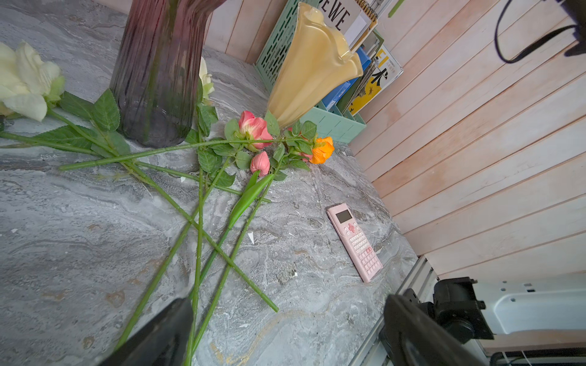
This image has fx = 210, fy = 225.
Question: Describe the move, relative to the hand, that would put the fingertips at the purple vase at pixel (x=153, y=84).
a: left: 15.3 centimeters, down: 8.0 centimeters and forward: 19.7 centimeters b: left: 15.3 centimeters, up: 8.0 centimeters and forward: 19.7 centimeters c: right: 15.3 centimeters, up: 8.0 centimeters and forward: 19.7 centimeters d: right: 15.3 centimeters, down: 8.0 centimeters and forward: 19.7 centimeters
Answer: b

Question: Could you tell me the side and height adjustment to line the gripper up with the green stem at pixel (x=123, y=158)?
a: left: 20.4 centimeters and up: 0.3 centimeters b: right: 20.4 centimeters and up: 0.3 centimeters
Answer: a

Question: Can you tell me the distance from the gripper's fingers to the pink tulip bud at pixel (x=259, y=164)?
a: 65.3 centimeters b: 43.9 centimeters c: 19.8 centimeters d: 29.5 centimeters
Answer: d

Question: Along the direction of approach, how far does the orange rose at pixel (x=322, y=151) lie ahead of the tips?
a: 42.1 centimeters b: 11.7 centimeters c: 22.2 centimeters
Answer: a

Question: Estimate how far the orange rose at pixel (x=322, y=151) sits to the left or right of the gripper tips.
a: right: 8.5 centimeters b: left: 8.5 centimeters
Answer: a

